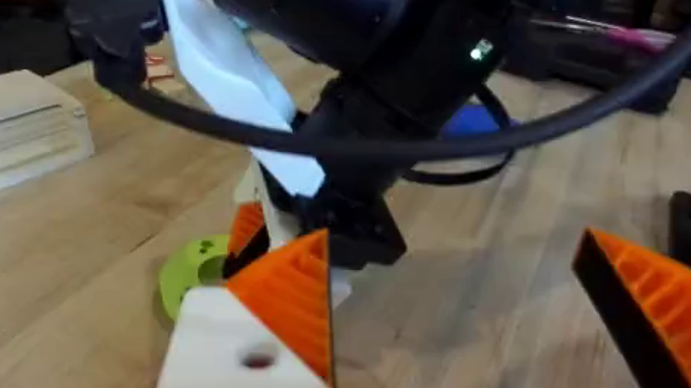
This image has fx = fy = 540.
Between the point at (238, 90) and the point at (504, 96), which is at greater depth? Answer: point at (504, 96)
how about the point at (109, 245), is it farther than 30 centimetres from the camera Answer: Yes
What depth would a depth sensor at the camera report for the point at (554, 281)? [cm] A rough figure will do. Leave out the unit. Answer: 43
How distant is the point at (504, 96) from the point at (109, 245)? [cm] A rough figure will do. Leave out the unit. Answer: 53
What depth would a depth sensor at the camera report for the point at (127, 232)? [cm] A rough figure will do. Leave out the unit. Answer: 43
